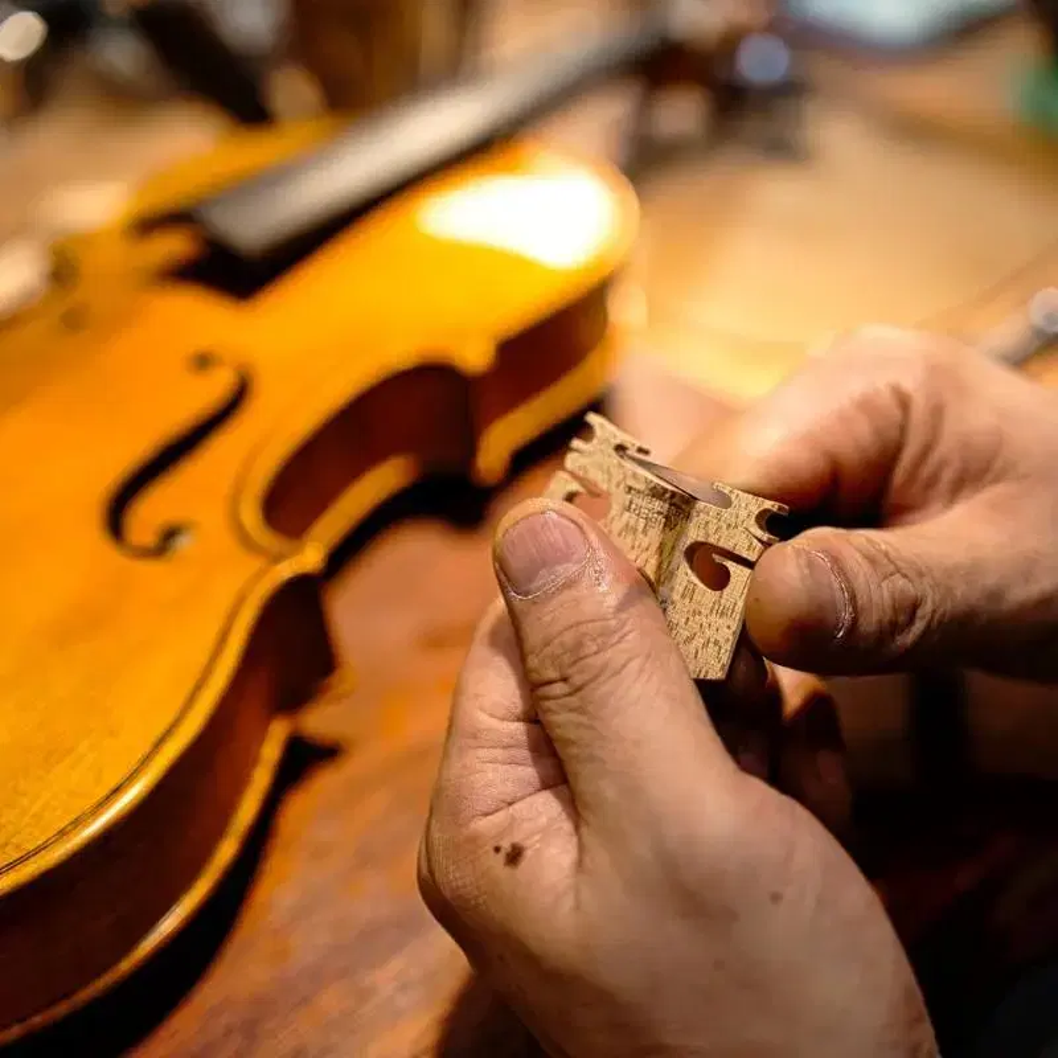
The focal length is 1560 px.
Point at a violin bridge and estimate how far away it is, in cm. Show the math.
Location: (676, 537)
Edges: (589, 415), (739, 632)
Size in the image = sqrt((739 - 589)**2 + (632 - 415)**2) = 264 px
True size ~ 3.9 cm
Depth = focal length * true size / size in the image = 1560 * 3.9 / 264 = 23.0 cm
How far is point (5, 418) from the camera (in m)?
0.309
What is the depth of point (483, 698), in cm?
23.8
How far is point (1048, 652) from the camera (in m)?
0.254
